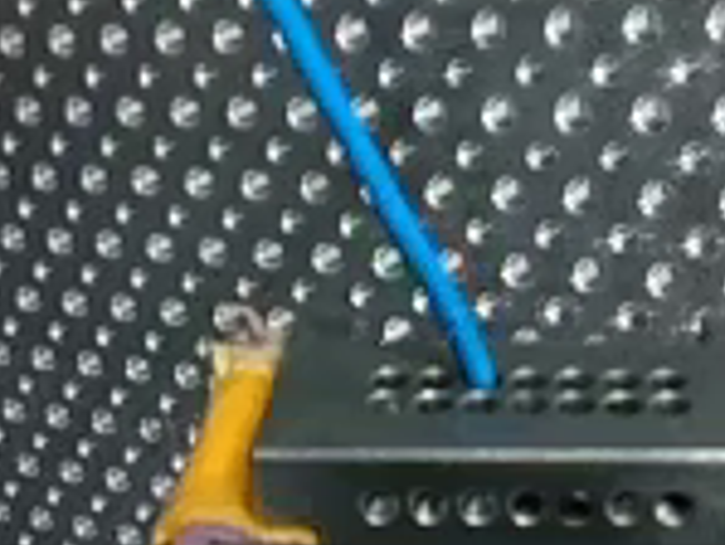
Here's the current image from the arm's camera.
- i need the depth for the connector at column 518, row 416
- approximately 4.4 inches
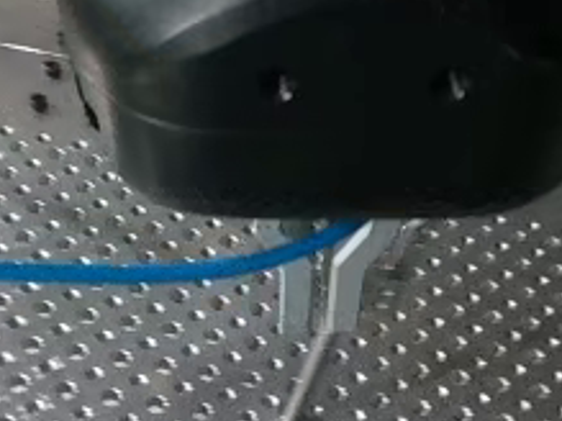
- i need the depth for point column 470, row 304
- approximately 15.8 inches
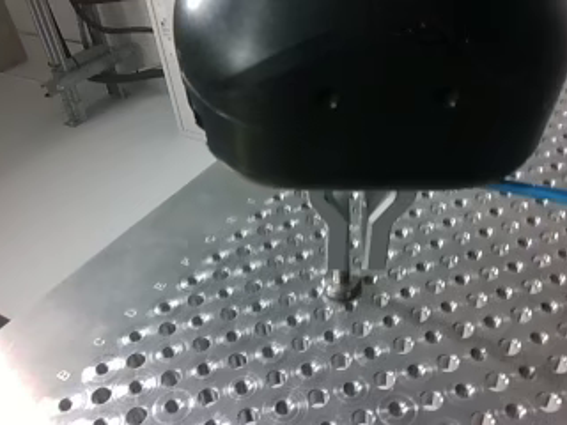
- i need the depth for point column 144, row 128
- approximately 76.5 inches
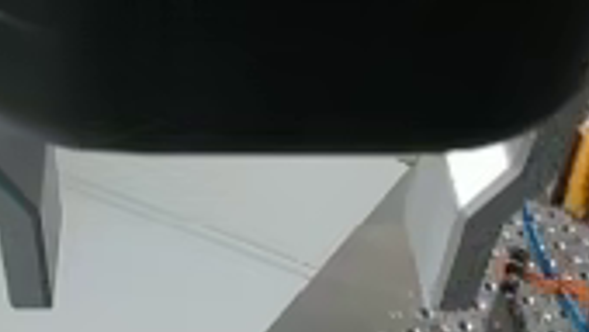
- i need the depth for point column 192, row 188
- approximately 68.7 inches
